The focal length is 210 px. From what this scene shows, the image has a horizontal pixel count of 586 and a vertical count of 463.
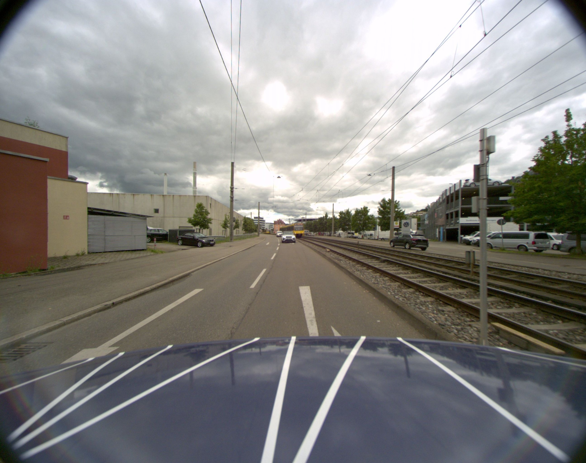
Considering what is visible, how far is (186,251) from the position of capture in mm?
16438

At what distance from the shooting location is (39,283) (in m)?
6.32

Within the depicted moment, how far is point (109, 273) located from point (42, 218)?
283cm

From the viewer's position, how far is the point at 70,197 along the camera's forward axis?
1037 cm

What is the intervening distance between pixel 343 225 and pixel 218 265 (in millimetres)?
52623

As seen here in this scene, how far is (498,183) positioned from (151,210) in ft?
172

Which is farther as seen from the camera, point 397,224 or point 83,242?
point 397,224

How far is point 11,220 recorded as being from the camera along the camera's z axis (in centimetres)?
677

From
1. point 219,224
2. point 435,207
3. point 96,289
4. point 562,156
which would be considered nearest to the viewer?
point 96,289

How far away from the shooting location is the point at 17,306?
4.48 metres

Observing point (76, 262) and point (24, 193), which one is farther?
point (76, 262)

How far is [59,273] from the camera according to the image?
7616mm

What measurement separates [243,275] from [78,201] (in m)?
9.99

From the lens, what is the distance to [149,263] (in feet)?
33.9

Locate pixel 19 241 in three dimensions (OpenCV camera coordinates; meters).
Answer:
(-9.22, 0.26, 6.91)

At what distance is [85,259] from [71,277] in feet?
13.0

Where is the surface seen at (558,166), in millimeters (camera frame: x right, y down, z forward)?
(17402, -4398, 13541)

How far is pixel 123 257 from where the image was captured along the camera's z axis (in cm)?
1154

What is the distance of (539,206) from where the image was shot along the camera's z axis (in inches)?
583

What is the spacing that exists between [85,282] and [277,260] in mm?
8045

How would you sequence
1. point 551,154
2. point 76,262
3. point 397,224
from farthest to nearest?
point 397,224 > point 551,154 > point 76,262

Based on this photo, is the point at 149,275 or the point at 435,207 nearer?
the point at 149,275

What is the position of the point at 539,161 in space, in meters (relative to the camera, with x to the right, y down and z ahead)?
(17.95, -5.25, 15.09)
